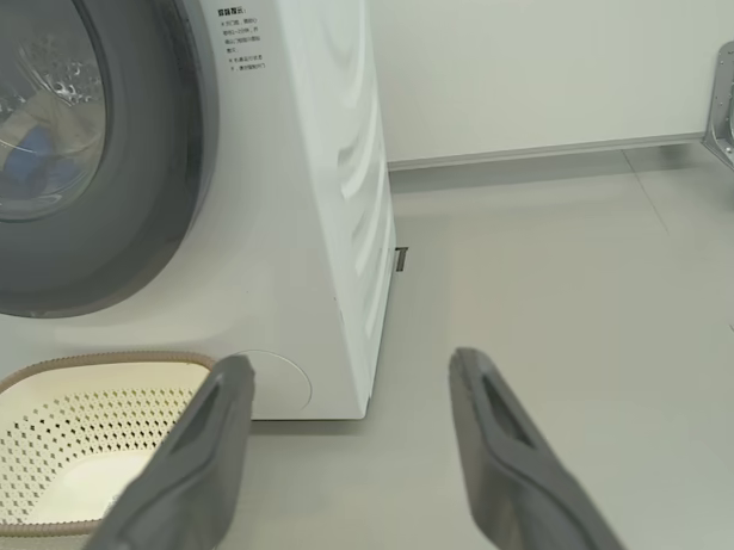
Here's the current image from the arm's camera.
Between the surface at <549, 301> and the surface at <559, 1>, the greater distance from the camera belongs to the surface at <559, 1>.
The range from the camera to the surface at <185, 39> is 45.4 cm.
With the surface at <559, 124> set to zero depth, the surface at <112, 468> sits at -47.5 cm.
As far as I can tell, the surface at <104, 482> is 71.7 cm from the camera.
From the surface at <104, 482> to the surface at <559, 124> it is 102.7 cm.
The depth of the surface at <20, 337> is 69.9 cm.
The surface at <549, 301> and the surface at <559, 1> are 54.5 cm apart.
